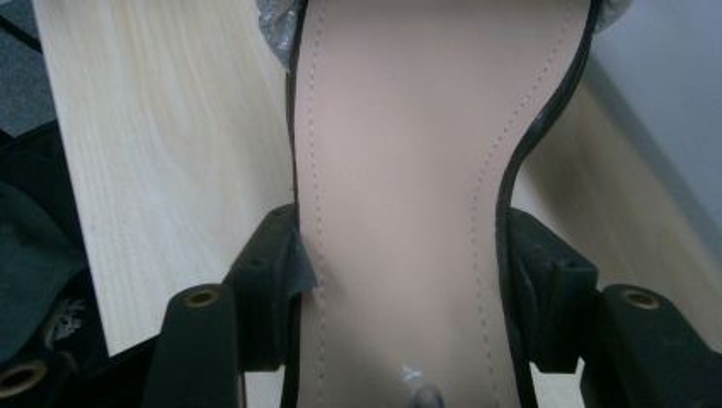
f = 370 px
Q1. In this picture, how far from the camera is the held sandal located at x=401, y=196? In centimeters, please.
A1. 9.0 cm

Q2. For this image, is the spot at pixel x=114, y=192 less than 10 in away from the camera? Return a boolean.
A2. true

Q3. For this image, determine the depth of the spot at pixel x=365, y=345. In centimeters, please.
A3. 8.3 cm

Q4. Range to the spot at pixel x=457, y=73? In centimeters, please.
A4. 9.7 cm

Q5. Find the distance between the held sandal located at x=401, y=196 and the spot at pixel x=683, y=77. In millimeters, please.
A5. 188 mm

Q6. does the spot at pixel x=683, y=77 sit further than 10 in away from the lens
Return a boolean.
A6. false

